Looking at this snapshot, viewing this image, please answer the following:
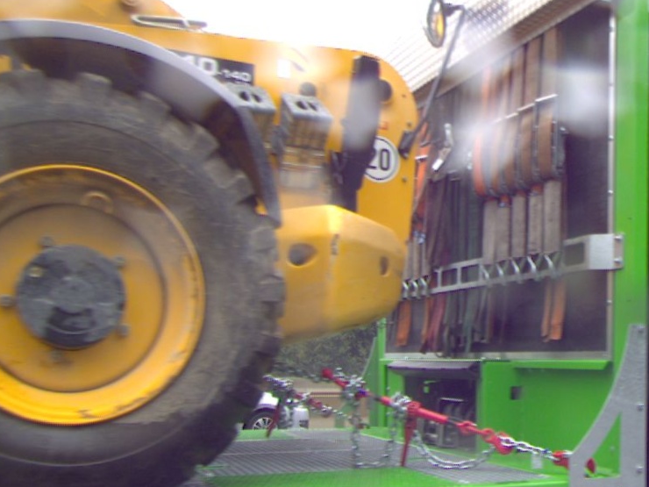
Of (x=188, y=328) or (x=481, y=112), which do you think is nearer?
(x=188, y=328)

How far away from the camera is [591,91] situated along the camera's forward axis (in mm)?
3035

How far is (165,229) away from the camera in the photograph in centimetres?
267

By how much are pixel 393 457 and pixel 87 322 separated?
1299 mm

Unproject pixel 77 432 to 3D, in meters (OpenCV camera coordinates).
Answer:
(-0.66, 0.50, 2.49)

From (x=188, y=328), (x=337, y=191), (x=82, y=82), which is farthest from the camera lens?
(x=337, y=191)

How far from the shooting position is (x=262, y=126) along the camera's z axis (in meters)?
3.58

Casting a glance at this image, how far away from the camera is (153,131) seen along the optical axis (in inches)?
119

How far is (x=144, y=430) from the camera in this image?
2.56 m

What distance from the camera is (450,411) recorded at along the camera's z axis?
3.61 m

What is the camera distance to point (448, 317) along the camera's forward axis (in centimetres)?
387

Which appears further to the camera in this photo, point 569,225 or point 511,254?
point 511,254

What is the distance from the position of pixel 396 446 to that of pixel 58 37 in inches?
78.1

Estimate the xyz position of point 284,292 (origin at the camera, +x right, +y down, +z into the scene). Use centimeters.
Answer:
(-14, 17, 325)

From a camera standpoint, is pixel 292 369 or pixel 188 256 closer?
pixel 188 256

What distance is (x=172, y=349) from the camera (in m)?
2.72

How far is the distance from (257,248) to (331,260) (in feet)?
1.38

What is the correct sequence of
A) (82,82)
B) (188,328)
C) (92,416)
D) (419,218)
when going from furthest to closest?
(419,218) > (82,82) > (188,328) > (92,416)

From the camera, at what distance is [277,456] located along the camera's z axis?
3425 millimetres

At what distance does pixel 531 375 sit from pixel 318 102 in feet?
4.44

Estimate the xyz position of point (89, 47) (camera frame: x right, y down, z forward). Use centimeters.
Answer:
(-77, -63, 323)

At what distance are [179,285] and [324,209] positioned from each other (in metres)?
1.09

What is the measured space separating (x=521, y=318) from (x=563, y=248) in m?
0.31
